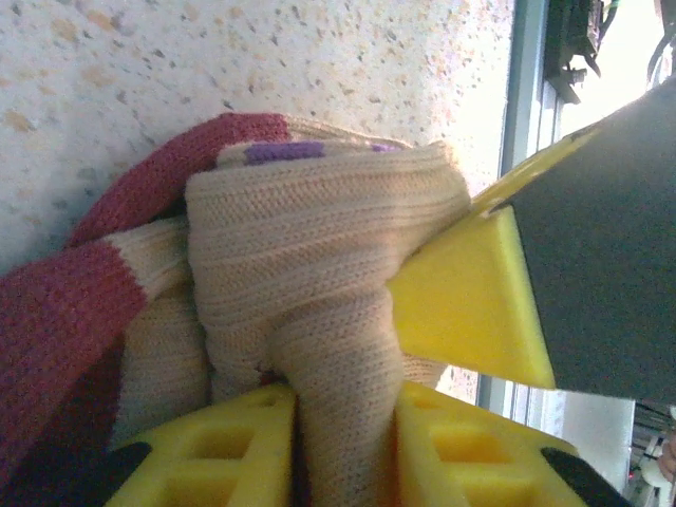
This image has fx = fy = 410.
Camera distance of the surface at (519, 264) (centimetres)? 7
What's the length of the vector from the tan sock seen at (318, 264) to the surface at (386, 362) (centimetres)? 2
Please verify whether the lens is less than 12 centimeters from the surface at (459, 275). yes
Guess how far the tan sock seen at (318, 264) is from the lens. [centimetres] 7
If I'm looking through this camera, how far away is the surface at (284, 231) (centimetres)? 7
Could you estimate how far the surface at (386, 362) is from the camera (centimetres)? 7
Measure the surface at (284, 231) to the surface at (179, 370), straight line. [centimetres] 4
